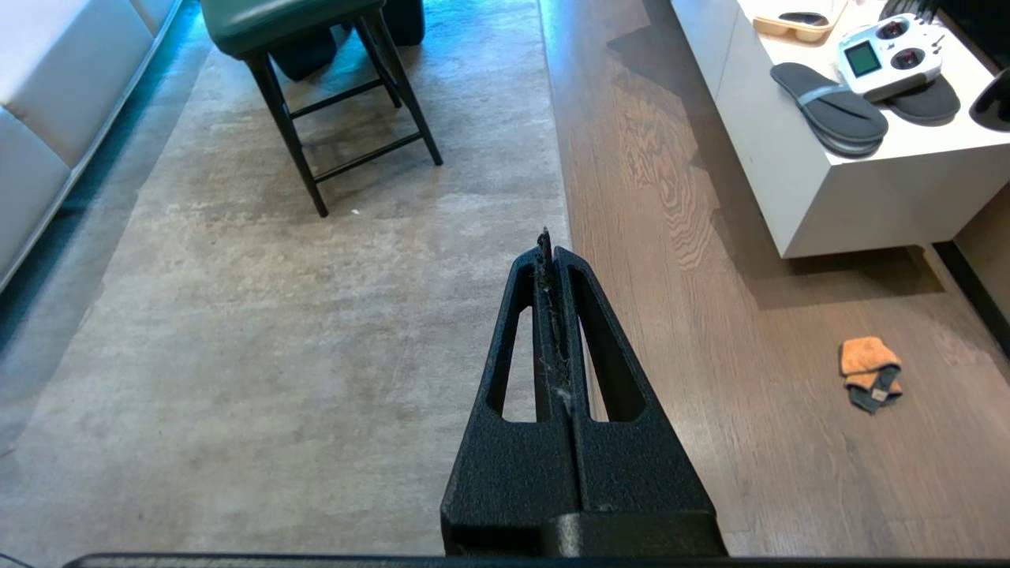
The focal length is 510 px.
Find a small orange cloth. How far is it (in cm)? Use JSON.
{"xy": [868, 356], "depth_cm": 111.3}
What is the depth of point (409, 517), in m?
1.084
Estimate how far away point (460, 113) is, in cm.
179.1
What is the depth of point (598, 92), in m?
1.766
